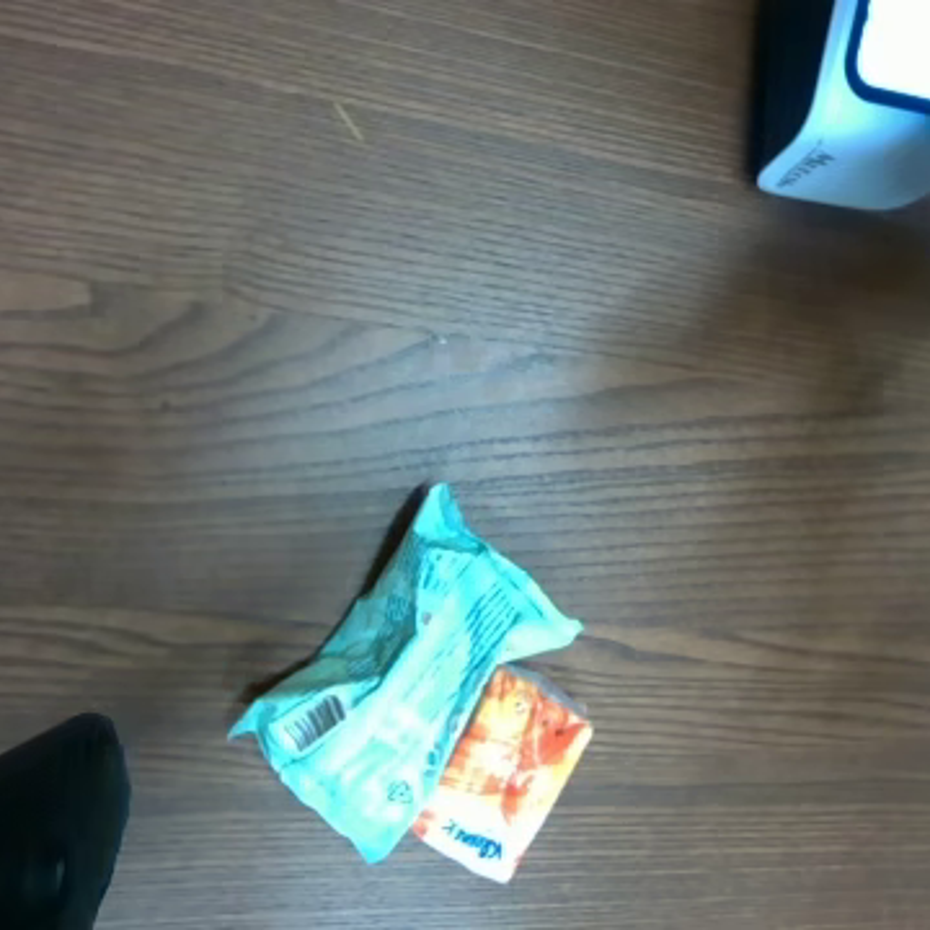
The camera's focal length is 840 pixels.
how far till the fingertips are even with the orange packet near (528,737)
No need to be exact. ~19 centimeters
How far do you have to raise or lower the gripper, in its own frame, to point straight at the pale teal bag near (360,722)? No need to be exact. 16 centimeters down
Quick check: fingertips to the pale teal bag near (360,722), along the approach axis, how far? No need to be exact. ~17 centimeters
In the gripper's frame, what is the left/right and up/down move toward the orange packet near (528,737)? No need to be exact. 1 centimeter left and 18 centimeters down
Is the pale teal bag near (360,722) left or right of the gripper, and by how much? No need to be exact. 7 centimeters left
